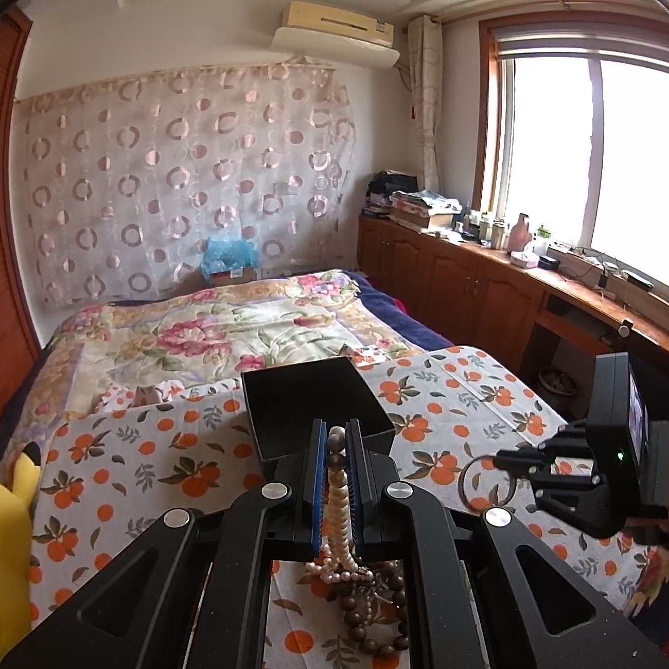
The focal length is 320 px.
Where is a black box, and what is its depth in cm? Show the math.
Location: (283, 398)
Edge pixels: (251, 424), (379, 402)
Size in the image = sqrt((379 - 251)**2 + (424 - 402)**2) = 130 px
True size ~ 14.1 cm
Distance from the camera = focal length * true size / size in the image = 320 * 14.1 / 130 = 34.7 cm
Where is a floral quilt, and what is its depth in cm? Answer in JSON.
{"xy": [209, 335], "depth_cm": 106.3}
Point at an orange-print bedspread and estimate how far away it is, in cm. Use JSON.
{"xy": [118, 470], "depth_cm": 26.5}
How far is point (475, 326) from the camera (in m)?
1.509
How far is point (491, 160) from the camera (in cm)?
156.7
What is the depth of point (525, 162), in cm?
143.5
